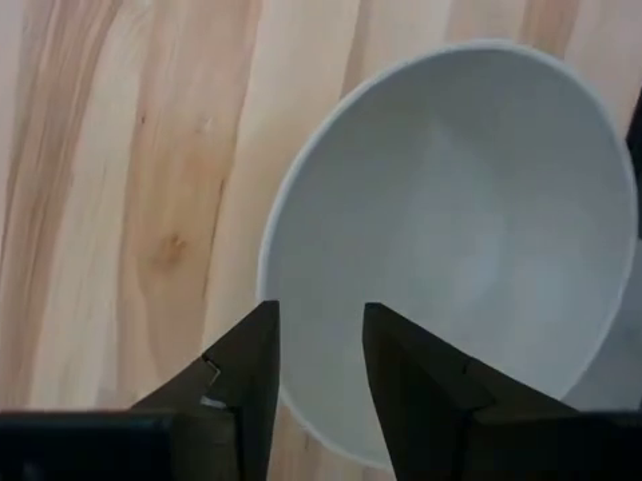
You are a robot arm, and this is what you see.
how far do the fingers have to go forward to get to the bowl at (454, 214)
14.4 cm
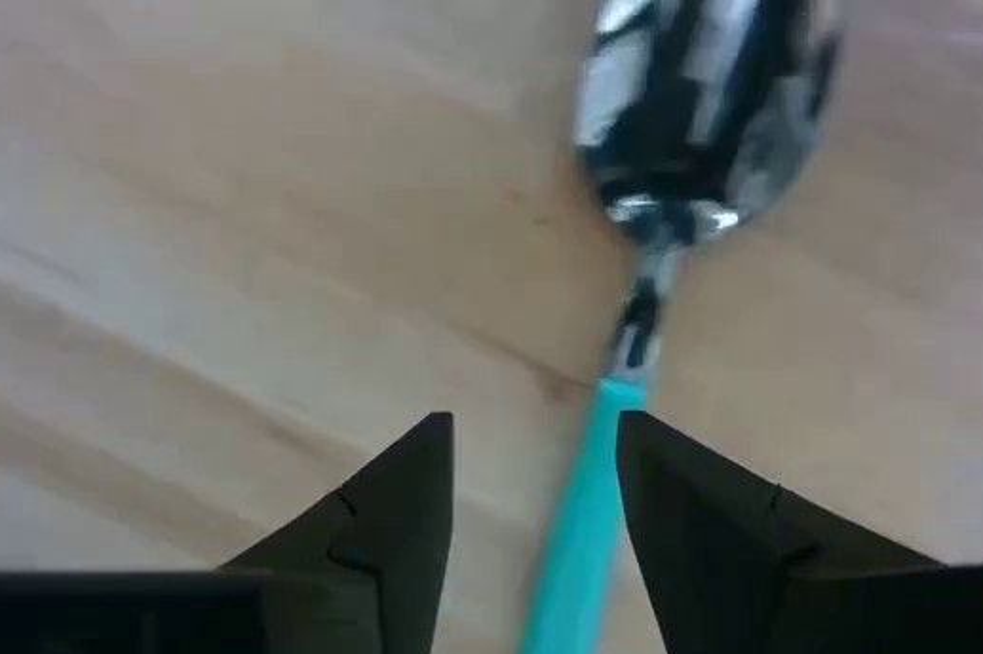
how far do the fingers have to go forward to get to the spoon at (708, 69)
1.3 cm
